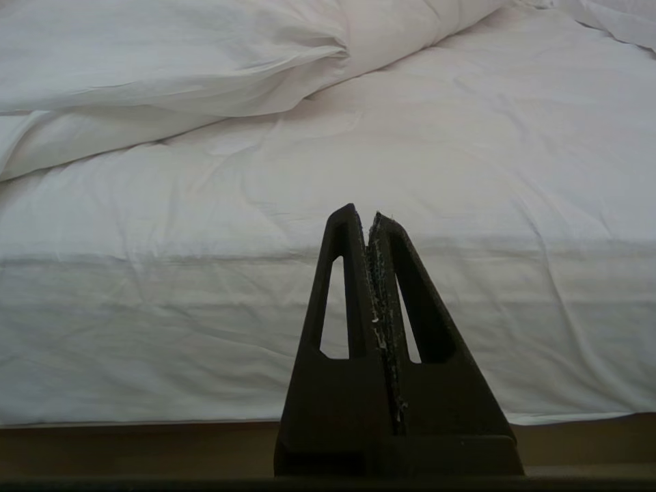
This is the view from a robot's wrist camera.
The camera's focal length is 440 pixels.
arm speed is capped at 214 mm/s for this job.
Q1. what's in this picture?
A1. a dark two-fingered gripper is in front of a bed with white sheets and a crumpled white cover on top.

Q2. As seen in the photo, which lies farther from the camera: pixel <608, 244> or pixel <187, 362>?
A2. Probably pixel <187, 362>.

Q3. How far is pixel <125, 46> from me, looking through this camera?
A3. The depth is 0.430 m.

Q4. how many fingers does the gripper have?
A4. it has two fingers.

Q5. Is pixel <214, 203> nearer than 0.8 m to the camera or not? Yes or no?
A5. yes

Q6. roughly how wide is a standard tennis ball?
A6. about 6.7 cm across

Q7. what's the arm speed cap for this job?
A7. the arm speed is capped at 214 mm/s.

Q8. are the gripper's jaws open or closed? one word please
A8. closed

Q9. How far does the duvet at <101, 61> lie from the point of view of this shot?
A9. Around 0.419 m.

